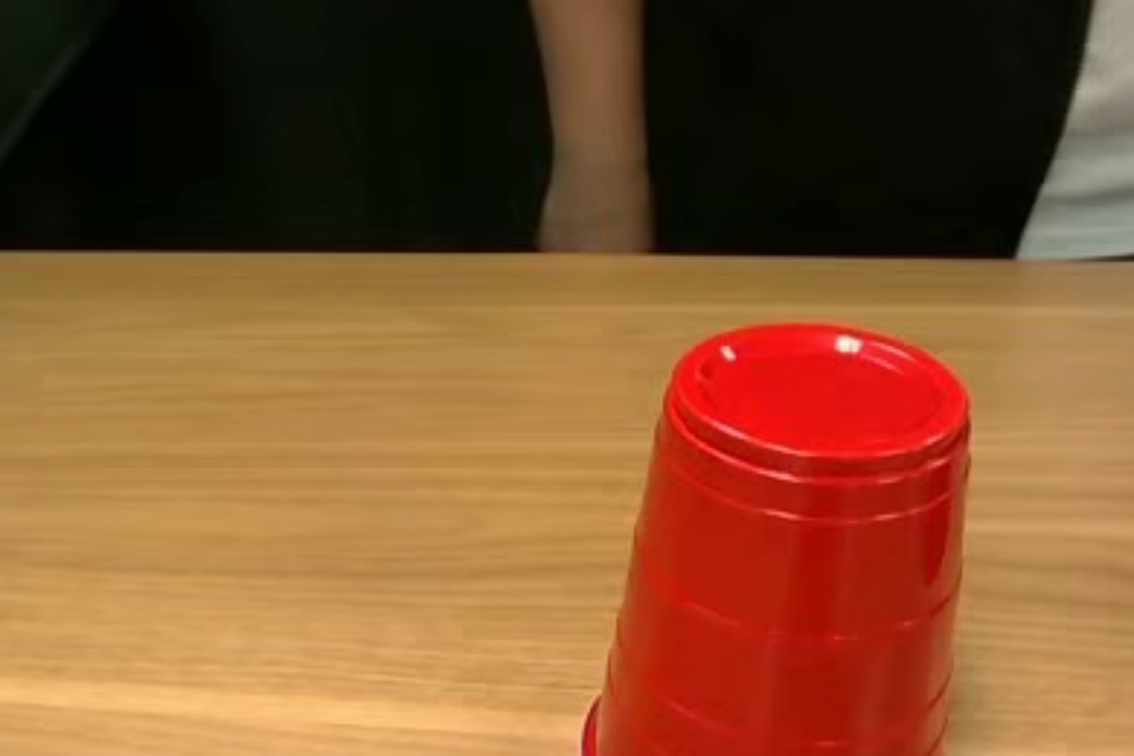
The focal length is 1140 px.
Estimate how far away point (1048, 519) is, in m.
0.387
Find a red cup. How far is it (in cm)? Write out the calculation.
Position in the image: (769, 719)
Edge pixels: (624, 608), (952, 623)
Size in the image = sqrt((952 - 624)**2 + (623 - 608)**2) = 328 px
Physical size ~ 7.1 cm
Distance = focal length * physical size / size in the image = 1140 * 7.1 / 328 = 24.7 cm
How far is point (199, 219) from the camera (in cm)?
68.5
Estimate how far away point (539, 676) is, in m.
0.335
